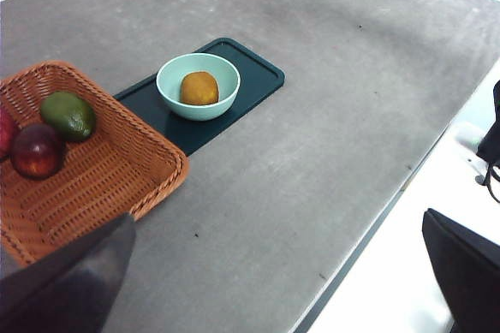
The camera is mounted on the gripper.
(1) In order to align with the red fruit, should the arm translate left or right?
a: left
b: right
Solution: a
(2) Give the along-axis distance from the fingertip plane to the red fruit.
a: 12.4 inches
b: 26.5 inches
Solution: a
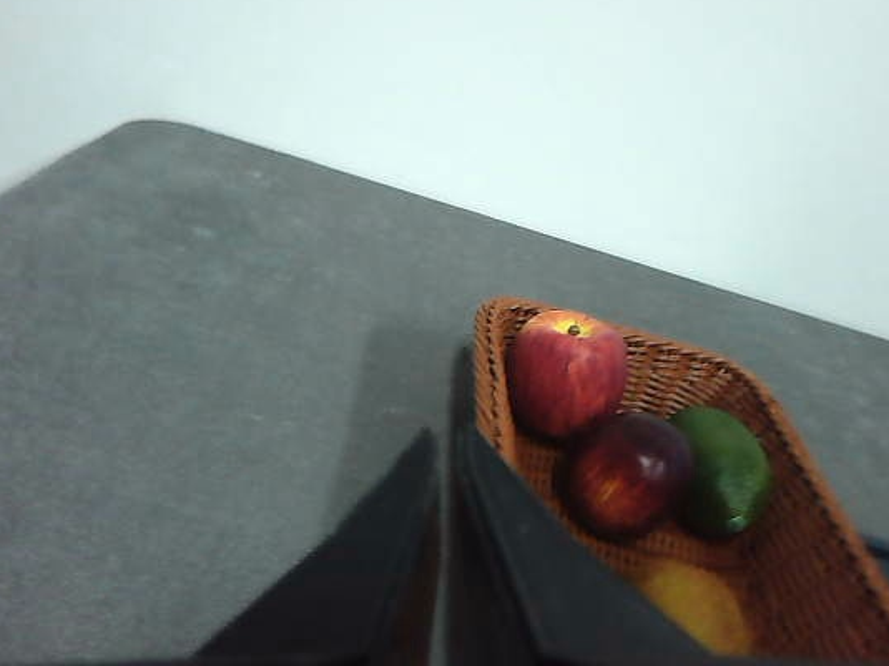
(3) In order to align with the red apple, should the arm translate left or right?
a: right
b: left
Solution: a
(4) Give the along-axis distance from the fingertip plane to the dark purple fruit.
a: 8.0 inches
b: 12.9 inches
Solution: a
